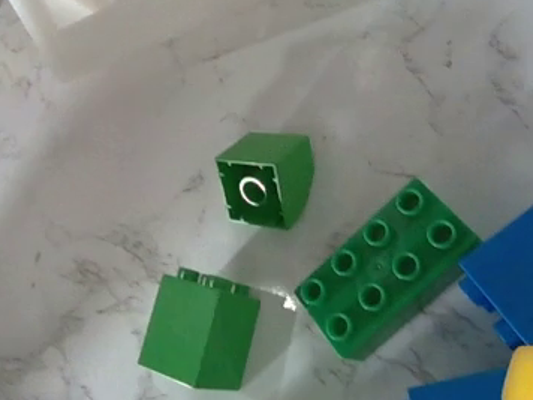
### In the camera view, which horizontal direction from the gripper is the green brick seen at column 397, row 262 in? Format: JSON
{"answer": "right"}

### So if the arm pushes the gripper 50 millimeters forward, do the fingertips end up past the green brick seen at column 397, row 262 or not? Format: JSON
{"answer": false}

